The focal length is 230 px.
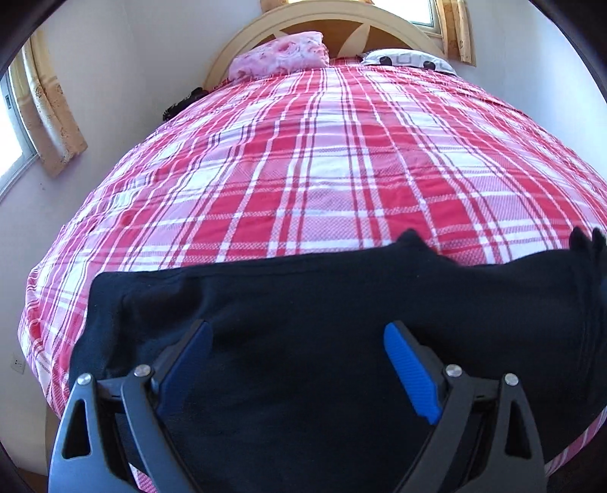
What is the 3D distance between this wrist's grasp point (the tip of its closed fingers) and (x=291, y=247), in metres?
0.06

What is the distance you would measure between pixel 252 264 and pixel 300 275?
0.03m

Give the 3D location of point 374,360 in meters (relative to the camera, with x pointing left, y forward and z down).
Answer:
(-0.038, 0.102, 0.050)

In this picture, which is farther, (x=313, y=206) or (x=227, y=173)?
(x=227, y=173)

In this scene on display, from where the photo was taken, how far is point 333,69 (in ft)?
2.72

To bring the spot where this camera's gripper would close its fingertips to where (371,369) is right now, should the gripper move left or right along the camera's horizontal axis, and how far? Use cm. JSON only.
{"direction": "right", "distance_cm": 3.7}

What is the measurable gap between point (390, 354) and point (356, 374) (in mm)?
19

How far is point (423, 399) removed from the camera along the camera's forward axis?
0.206 ft

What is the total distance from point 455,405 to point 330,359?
0.224 feet

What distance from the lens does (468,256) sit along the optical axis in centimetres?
13.3

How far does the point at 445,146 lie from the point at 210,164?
323 millimetres

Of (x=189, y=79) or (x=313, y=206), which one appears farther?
(x=189, y=79)

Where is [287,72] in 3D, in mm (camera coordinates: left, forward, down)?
(49, 889, -940)

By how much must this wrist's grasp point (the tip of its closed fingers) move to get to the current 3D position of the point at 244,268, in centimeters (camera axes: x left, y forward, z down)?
(3.3, 1.3, -2.9)

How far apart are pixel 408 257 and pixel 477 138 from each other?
311mm

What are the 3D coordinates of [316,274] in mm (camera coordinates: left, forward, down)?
(-11, 133, 9)

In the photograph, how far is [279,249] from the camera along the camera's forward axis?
0.573 feet

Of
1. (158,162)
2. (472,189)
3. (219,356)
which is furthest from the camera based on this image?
(158,162)

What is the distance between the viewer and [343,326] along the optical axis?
11.5 centimetres

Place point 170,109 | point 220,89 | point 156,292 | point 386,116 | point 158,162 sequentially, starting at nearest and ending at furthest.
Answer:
1. point 156,292
2. point 386,116
3. point 158,162
4. point 220,89
5. point 170,109

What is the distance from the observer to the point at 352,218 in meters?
0.18

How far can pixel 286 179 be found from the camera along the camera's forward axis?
237 millimetres

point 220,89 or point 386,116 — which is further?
point 220,89

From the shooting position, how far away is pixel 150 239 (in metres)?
0.21

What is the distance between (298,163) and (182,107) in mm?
1537

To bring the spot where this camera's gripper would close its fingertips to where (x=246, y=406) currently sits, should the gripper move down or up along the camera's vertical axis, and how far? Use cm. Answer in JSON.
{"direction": "down", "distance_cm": 4.1}

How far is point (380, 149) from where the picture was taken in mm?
247
